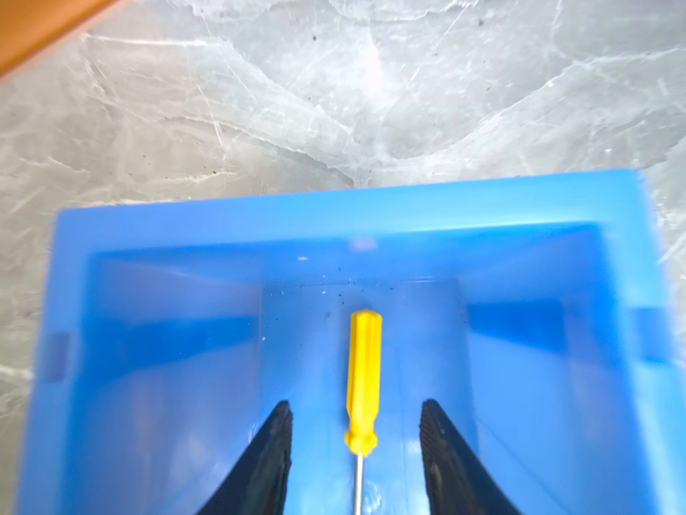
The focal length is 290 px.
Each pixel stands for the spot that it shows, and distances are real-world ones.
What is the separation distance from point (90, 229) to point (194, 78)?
190mm

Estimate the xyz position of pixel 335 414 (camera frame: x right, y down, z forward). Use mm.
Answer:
(-4, 89, 177)

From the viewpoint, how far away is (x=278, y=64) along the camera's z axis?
21.8 cm

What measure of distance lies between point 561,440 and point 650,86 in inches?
9.12

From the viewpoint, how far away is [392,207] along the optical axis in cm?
7.8

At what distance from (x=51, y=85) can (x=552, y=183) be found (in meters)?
0.352

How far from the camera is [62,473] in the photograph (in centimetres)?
7.6

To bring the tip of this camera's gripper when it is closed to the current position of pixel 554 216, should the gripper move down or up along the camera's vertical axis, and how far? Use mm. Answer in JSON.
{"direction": "up", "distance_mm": 60}

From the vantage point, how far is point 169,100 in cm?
22.5

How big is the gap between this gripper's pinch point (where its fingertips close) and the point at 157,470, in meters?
0.070

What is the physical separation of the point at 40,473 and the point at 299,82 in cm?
22.3

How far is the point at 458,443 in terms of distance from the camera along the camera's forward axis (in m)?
0.073

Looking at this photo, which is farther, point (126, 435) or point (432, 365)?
point (432, 365)

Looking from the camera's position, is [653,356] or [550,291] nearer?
[653,356]

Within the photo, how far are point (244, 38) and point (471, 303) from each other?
24.5 cm

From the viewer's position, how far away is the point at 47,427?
0.253 ft

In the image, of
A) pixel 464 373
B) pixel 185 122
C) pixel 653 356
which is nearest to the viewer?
pixel 653 356

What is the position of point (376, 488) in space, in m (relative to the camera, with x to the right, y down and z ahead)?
(0.020, 0.125, 0.168)

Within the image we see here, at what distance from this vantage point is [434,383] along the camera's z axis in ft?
0.561

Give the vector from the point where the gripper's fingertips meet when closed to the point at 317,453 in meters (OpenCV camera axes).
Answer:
(-0.020, 0.060, 0.080)

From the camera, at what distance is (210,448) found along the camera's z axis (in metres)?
0.133

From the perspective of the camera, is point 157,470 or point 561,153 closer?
point 157,470

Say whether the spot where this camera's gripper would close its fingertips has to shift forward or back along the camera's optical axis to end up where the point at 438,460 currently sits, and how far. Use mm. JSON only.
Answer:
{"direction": "back", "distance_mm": 17}

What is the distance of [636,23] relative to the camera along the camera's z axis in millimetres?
188

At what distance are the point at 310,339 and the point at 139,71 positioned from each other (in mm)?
235

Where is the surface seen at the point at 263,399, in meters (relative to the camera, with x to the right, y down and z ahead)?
(-0.048, 0.082, 0.183)

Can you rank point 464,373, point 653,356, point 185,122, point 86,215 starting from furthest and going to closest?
point 185,122, point 464,373, point 86,215, point 653,356
